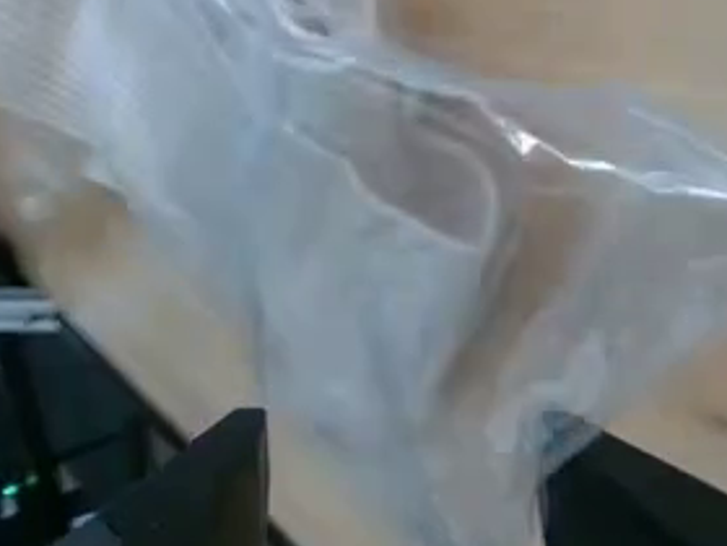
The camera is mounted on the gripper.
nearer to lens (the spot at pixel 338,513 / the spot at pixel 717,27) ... The spot at pixel 717,27.
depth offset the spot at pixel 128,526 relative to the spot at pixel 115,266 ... -29.5 cm.
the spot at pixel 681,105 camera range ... 13.2 cm.
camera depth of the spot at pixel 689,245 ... 13.2 cm.
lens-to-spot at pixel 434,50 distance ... 17.0 cm.
